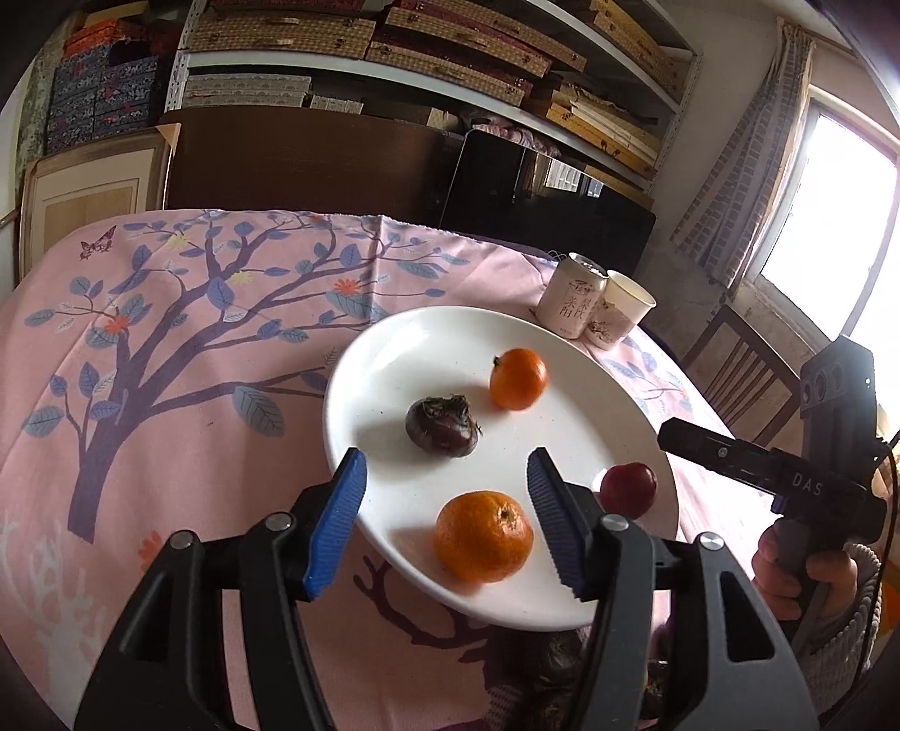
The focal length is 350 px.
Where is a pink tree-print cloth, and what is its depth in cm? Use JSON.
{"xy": [169, 337], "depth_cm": 20.1}
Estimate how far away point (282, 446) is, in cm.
18.1
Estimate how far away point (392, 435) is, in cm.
20.8
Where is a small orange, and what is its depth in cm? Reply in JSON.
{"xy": [518, 378], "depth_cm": 24.1}
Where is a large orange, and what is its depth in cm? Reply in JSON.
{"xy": [484, 536], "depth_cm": 13.4}
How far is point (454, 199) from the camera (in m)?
0.979
